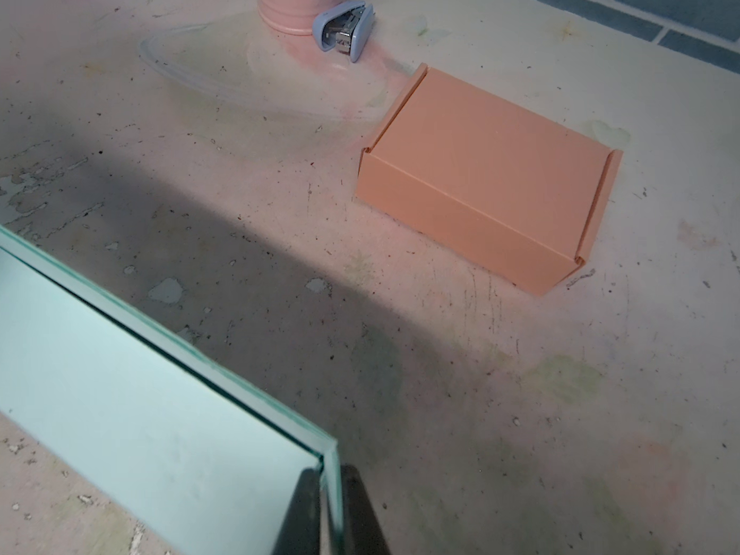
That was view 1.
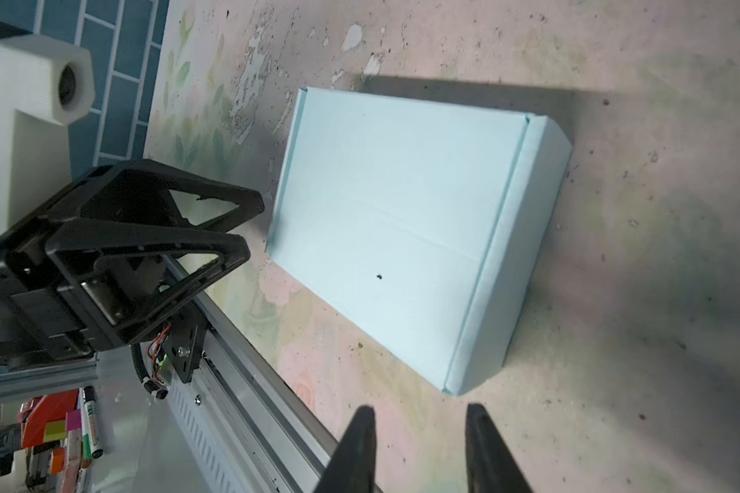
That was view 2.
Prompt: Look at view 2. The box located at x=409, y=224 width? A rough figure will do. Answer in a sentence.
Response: My estimate is 101 mm.

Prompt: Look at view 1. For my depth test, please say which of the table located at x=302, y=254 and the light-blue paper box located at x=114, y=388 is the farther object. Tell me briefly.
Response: Farther: the table

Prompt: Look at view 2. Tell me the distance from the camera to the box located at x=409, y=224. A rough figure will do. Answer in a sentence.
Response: The depth is 149 mm.

